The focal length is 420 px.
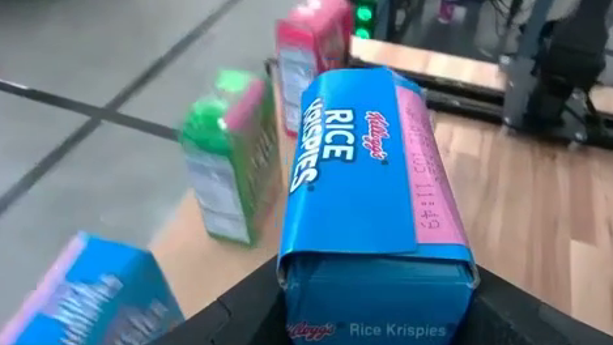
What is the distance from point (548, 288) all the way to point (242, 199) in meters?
0.392

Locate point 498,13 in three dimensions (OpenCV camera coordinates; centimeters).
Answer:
(116.6, -96.0, 253.1)

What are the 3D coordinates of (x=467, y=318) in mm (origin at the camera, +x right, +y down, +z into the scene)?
(31, 28, 78)

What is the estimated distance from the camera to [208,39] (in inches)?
102.78

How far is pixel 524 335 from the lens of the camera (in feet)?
0.197

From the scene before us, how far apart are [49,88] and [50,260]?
1130 millimetres

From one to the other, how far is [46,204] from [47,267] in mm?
316

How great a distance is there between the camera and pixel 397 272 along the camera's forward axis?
74 millimetres

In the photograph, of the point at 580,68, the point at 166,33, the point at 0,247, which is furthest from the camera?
the point at 166,33

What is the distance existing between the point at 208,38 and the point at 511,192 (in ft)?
7.768

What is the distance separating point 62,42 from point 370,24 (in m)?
1.822

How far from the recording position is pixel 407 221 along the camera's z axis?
3.11 inches

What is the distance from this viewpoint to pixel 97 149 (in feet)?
6.399

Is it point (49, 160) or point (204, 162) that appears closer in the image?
point (204, 162)

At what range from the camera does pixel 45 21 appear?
2.778m

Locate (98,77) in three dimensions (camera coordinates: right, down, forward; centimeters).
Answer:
(-110.3, -50.2, 234.6)

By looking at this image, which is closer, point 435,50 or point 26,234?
point 26,234

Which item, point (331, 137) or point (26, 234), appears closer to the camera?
point (331, 137)

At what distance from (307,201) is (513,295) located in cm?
4.2

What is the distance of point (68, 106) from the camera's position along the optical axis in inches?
85.64

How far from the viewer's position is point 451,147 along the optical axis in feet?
2.153

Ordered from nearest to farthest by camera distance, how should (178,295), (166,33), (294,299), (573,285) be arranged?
(294,299), (178,295), (573,285), (166,33)

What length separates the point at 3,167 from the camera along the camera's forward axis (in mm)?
1885
